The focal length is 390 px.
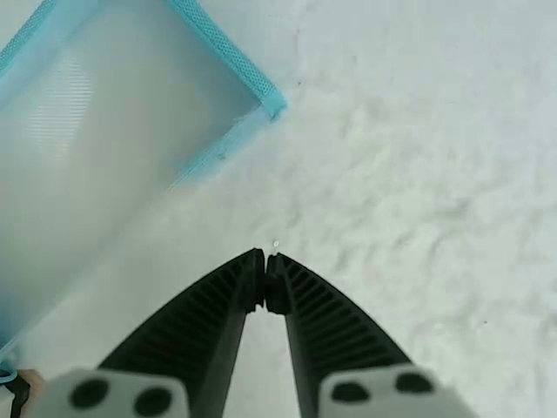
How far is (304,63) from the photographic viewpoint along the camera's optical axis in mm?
216

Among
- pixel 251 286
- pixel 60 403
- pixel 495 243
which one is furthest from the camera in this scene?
pixel 495 243

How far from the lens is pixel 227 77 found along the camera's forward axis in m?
0.22

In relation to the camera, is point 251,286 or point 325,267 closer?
point 251,286

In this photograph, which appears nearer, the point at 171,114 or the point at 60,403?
the point at 60,403

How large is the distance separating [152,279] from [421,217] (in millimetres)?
153

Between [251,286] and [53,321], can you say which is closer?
[251,286]

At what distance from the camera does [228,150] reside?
0.719 ft

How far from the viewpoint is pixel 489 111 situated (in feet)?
0.69

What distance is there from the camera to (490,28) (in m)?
0.21

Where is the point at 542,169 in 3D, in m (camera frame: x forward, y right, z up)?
(0.208, 0.135, 0.021)

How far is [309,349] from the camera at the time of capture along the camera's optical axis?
9.0 cm

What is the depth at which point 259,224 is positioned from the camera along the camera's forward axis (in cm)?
21.8

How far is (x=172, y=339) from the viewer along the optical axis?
9.2 centimetres

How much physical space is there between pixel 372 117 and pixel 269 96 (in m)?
0.06

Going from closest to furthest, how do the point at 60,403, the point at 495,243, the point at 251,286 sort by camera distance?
the point at 60,403 < the point at 251,286 < the point at 495,243

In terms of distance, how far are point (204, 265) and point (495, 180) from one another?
0.539 ft

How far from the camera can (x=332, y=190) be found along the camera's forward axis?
0.22 metres

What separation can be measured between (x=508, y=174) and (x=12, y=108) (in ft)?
0.92

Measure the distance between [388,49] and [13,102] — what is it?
0.703 feet

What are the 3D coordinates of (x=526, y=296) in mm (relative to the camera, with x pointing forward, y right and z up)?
(209, 127, -46)

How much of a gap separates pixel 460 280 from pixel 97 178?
0.21 m

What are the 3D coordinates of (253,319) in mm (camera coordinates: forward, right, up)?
(219, -19, -61)
